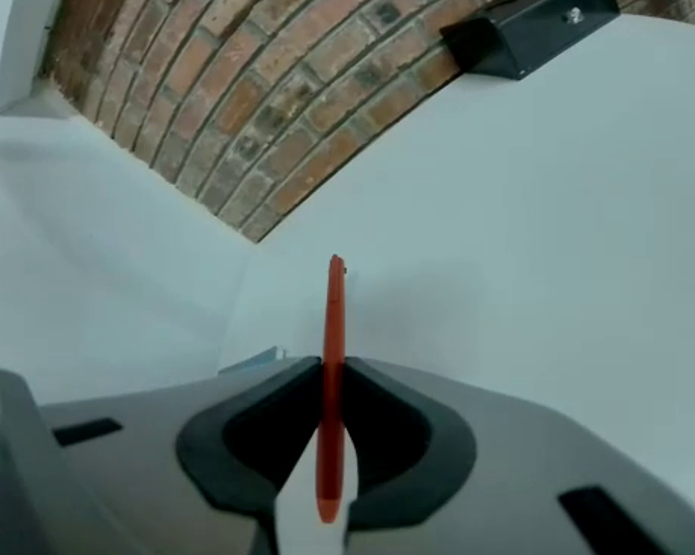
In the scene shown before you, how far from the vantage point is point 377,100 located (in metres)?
0.305

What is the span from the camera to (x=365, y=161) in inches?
13.06

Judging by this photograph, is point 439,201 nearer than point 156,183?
Yes

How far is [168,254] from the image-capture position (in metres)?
0.358

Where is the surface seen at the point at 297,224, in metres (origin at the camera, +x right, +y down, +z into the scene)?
(-0.089, -0.094, 0.395)

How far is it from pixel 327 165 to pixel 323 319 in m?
0.301

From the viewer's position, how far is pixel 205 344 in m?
0.363

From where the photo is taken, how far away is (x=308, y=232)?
0.341 metres

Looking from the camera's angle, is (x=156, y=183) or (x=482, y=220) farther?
(x=156, y=183)

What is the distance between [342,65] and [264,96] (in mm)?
136

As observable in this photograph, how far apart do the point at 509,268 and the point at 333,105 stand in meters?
0.353

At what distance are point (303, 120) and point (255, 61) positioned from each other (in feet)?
0.413

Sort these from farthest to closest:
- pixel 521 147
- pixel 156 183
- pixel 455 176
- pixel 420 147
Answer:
pixel 156 183 → pixel 420 147 → pixel 455 176 → pixel 521 147

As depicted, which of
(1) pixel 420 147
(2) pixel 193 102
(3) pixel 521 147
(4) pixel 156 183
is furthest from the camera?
(4) pixel 156 183

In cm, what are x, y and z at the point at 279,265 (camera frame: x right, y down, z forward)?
(-10.8, -1.8, 35.4)

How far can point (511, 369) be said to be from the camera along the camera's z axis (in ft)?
0.320

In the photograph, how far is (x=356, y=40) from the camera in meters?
0.233

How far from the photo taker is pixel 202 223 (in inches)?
16.97

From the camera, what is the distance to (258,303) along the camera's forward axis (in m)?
0.337

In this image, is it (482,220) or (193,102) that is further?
(193,102)

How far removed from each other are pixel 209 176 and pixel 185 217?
102 mm

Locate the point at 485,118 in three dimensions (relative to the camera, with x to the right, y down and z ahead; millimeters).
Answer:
(147, -161, 186)

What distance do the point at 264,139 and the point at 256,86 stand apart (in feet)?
0.302
